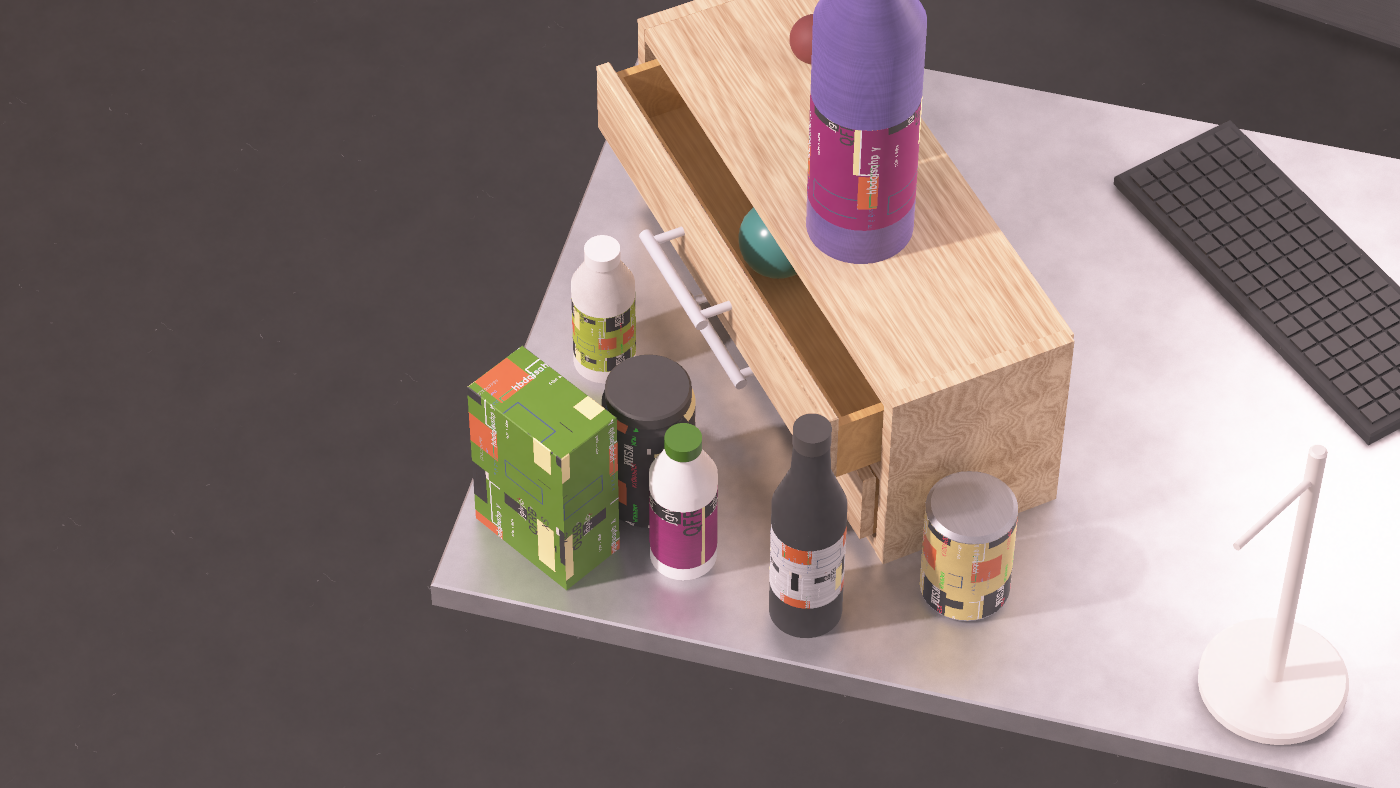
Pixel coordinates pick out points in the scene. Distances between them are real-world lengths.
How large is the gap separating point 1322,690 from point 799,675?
418 mm

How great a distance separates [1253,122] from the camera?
15.849 feet

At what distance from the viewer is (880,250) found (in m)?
3.133

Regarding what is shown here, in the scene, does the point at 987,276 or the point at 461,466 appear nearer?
the point at 987,276

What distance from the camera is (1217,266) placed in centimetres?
339.0

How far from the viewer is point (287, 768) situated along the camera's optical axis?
4.205 meters

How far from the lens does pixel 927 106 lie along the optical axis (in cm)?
353.5

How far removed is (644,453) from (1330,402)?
60.4 centimetres

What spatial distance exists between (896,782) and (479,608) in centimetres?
110.5

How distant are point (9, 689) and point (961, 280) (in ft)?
5.098

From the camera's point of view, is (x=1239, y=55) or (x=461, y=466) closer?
(x=461, y=466)

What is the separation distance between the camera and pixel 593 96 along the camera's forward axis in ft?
15.936

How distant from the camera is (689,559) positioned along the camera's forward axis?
3.166 metres

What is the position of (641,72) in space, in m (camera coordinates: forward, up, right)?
(3.324, 0.275, -0.050)

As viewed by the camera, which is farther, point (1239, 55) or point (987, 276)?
point (1239, 55)

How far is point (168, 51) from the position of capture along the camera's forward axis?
4.907 m

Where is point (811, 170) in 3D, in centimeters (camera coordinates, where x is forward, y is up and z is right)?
(310.0, 17.8, 8.9)

